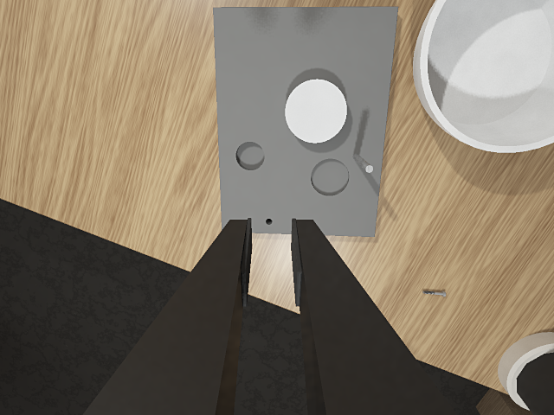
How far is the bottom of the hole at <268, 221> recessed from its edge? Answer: ~0.011 meters
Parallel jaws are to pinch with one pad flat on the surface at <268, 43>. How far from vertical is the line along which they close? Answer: ~0°
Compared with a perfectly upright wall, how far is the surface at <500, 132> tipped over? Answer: ~15°
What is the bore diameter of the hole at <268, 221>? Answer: ~0.006 meters
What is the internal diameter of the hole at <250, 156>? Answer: ~0.026 meters
